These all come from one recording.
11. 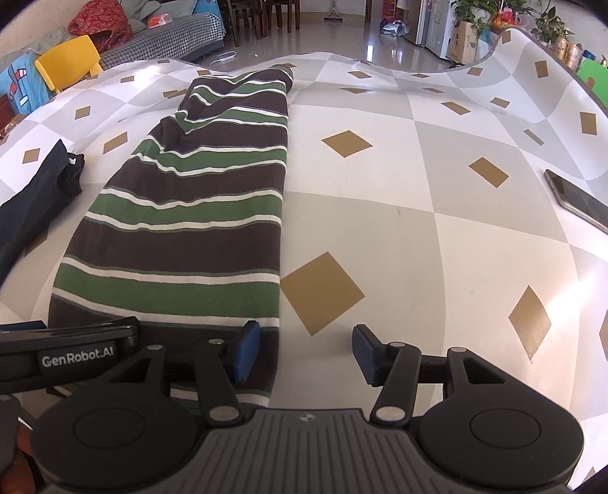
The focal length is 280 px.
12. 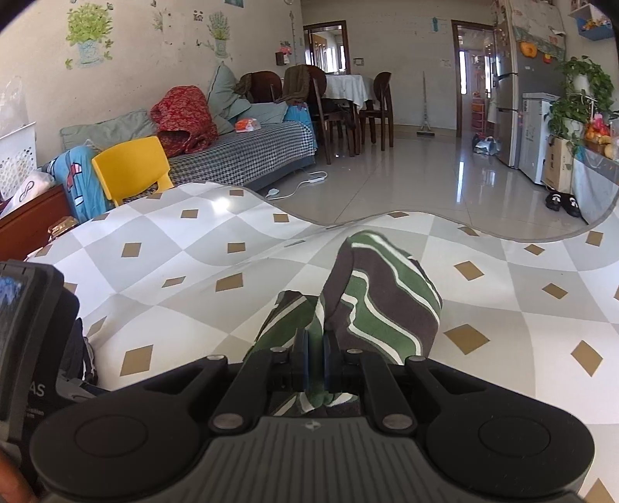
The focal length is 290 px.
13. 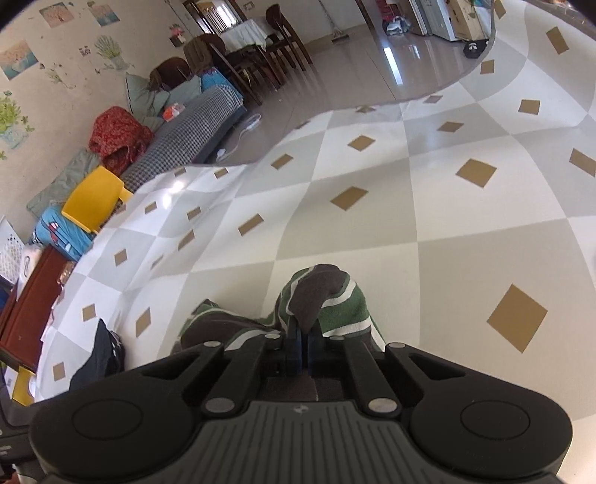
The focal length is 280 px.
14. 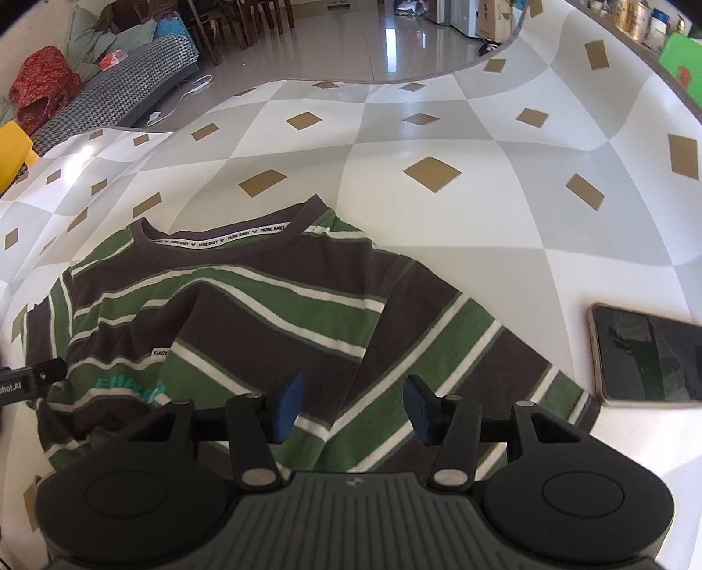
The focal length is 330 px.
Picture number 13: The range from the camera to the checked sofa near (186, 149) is 1.366 m.
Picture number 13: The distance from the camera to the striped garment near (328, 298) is 0.140 m.
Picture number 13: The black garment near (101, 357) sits 0.386 m from the camera.
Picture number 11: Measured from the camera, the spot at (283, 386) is 0.152 m away.
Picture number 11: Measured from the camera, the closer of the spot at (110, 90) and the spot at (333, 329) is the spot at (333, 329).
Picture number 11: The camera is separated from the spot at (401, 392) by 0.065 m.
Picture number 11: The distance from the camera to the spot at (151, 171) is 0.238 m.
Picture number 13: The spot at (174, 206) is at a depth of 0.778 m.
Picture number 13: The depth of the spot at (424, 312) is 0.221 m.
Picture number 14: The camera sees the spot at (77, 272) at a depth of 0.259 m.
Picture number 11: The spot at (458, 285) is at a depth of 0.187 m.
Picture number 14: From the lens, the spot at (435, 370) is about 0.190 m away.
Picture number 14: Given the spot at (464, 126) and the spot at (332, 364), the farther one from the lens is the spot at (464, 126).
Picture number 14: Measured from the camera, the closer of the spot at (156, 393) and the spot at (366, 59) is the spot at (156, 393).
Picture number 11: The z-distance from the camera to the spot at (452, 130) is 0.328 m.
